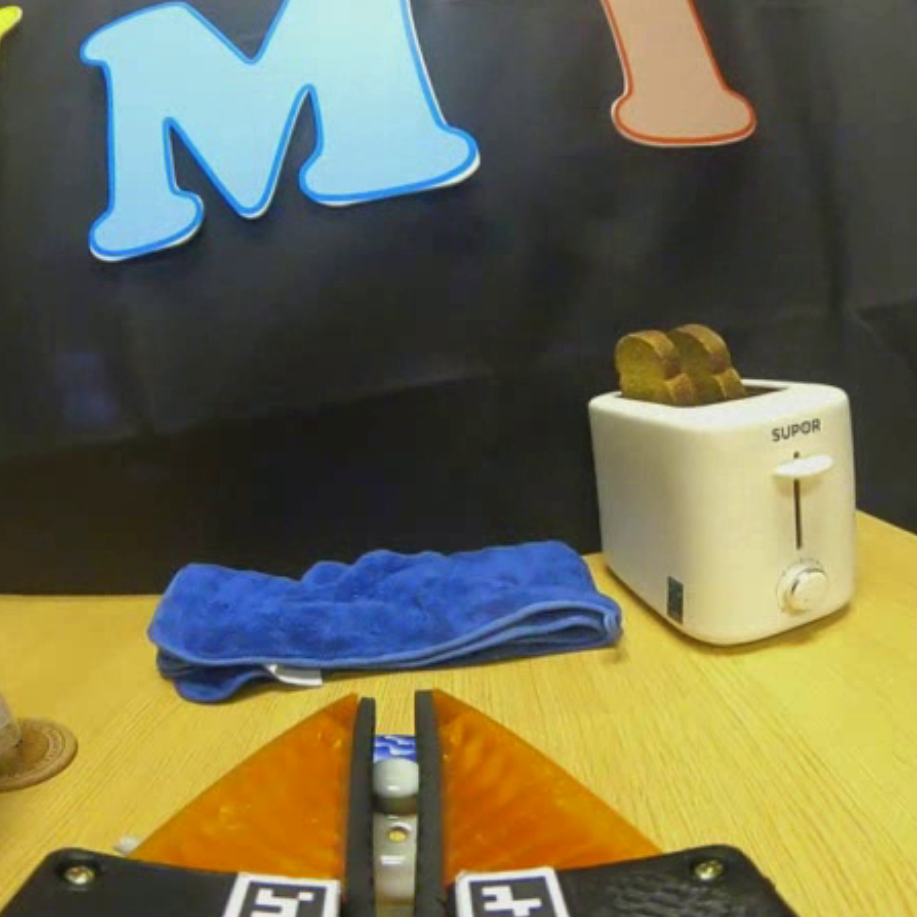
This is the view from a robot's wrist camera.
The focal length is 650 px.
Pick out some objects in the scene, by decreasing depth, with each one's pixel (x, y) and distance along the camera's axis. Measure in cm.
blue towel: [216, 630], 42.5 cm
white toaster: [733, 520], 32.9 cm

